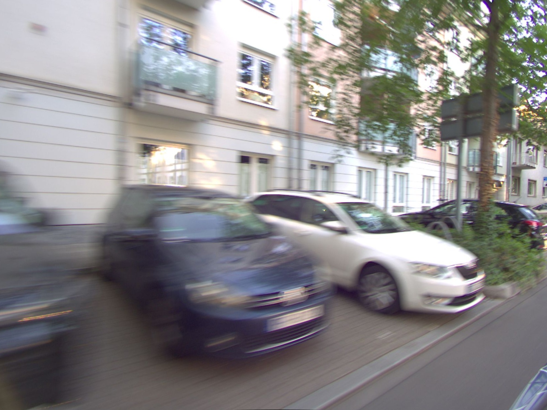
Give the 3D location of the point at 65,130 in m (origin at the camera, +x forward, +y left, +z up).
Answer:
(7.14, 4.35, 1.51)

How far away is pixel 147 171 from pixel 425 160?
14.1m

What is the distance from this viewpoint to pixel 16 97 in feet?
21.7

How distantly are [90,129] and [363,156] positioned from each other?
9966mm

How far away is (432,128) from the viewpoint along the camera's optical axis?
33.6ft

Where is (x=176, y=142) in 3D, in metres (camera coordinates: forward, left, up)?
(8.89, 2.54, 1.58)

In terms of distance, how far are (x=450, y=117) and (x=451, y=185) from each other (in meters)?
10.7

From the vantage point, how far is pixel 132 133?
26.3ft

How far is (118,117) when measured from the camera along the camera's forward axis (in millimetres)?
7785

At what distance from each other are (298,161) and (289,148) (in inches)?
23.4

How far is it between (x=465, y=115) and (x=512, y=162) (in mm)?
22686

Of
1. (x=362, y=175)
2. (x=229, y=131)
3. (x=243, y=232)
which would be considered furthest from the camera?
(x=362, y=175)

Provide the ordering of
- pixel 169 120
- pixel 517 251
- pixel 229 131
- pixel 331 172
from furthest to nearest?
1. pixel 331 172
2. pixel 229 131
3. pixel 169 120
4. pixel 517 251

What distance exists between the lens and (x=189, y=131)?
8953 millimetres

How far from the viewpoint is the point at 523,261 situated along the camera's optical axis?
653cm

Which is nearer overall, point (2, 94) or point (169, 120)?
point (2, 94)

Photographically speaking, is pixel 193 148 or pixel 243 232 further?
pixel 193 148

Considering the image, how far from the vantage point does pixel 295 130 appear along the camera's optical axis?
36.9 feet

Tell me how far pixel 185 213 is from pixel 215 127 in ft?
14.6

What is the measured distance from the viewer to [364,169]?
561 inches

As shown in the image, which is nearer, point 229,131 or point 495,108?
point 495,108

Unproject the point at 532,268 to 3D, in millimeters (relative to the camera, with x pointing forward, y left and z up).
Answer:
(6427, -4943, -1158)

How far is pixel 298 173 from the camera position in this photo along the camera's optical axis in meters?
11.5
